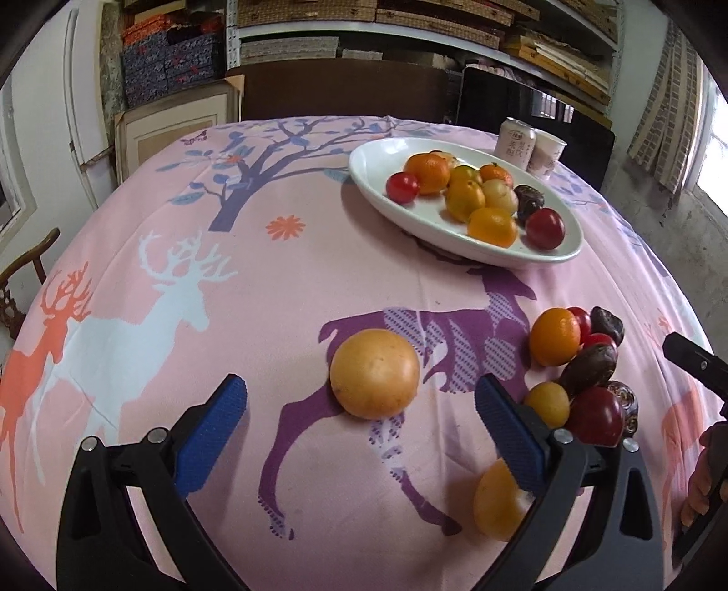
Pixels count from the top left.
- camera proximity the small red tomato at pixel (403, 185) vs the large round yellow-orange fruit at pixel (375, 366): the large round yellow-orange fruit
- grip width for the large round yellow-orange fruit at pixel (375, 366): 0.041 metres
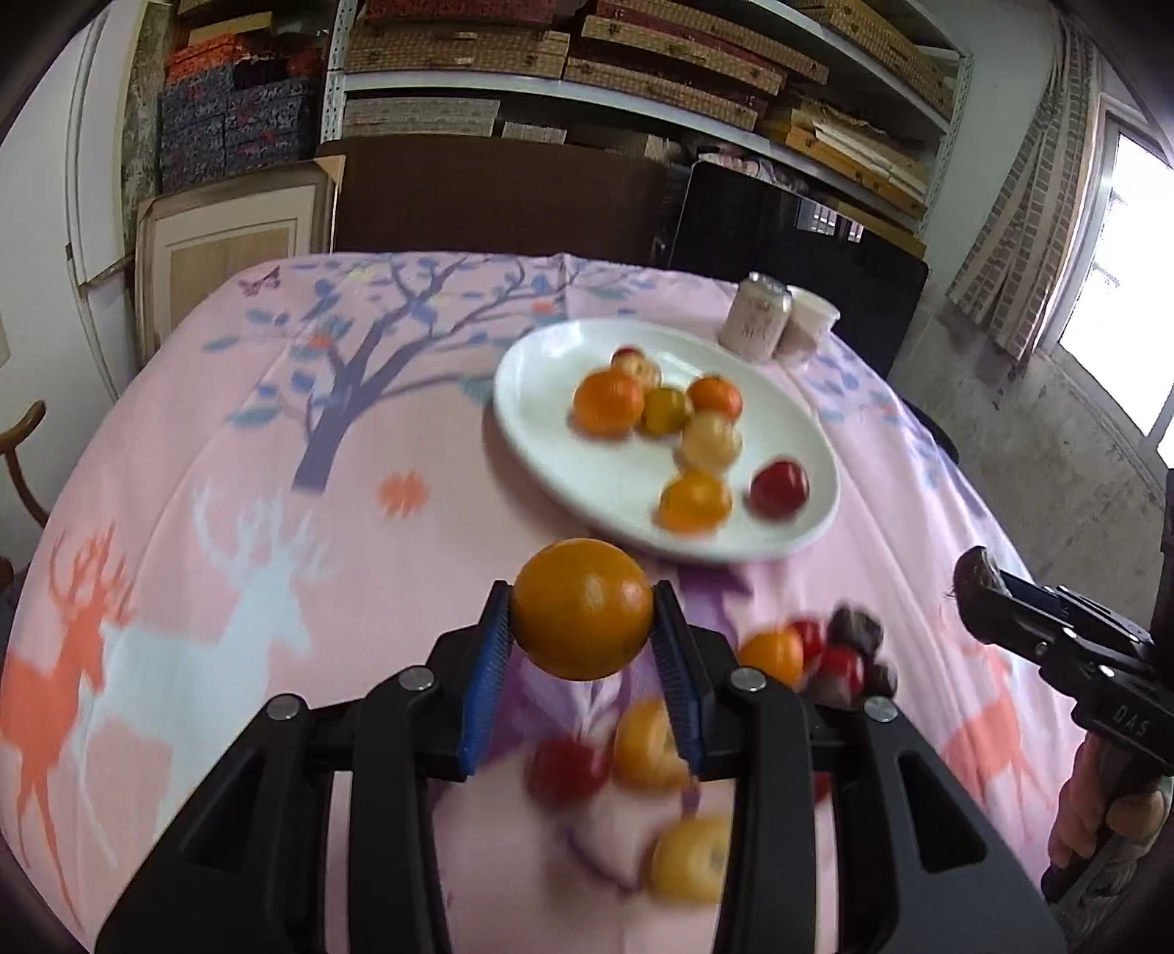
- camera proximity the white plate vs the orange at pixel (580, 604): the orange
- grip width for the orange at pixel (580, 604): 0.034 metres
